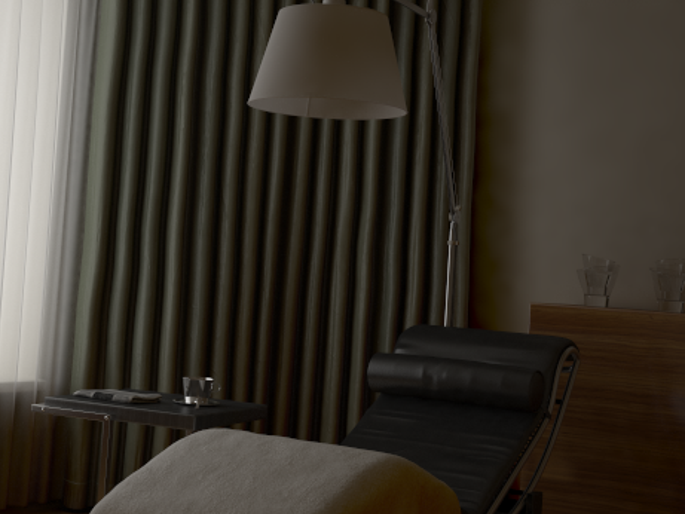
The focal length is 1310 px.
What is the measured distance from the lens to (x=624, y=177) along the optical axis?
516cm

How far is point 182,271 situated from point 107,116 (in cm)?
65

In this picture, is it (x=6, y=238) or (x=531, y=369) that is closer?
(x=531, y=369)

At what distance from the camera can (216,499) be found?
10.2 ft

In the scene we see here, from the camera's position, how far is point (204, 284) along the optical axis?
494 cm

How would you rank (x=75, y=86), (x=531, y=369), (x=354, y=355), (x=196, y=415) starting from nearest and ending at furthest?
1. (x=196, y=415)
2. (x=531, y=369)
3. (x=75, y=86)
4. (x=354, y=355)

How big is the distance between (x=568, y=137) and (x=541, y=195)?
254mm

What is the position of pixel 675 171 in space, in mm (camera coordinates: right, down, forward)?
(1253, -328, 5067)

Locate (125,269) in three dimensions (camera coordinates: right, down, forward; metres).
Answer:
(-0.81, 0.05, 4.88)

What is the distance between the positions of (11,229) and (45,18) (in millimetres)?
791

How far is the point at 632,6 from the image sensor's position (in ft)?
17.0

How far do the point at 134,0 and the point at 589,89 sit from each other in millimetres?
1822

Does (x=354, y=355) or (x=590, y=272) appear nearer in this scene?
(x=590, y=272)

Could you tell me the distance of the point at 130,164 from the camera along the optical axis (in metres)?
4.88

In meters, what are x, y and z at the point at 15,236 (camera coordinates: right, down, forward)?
(-1.17, -0.07, 4.65)

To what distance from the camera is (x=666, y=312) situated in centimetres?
462

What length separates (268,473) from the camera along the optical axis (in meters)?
3.20

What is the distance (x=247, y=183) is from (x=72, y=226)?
0.69 m

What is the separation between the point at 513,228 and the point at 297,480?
246cm

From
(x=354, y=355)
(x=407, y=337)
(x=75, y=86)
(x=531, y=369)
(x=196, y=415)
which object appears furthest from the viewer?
(x=354, y=355)

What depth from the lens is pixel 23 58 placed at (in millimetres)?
4638

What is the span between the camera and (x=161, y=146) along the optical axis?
4908 millimetres

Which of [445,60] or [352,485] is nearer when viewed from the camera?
[352,485]
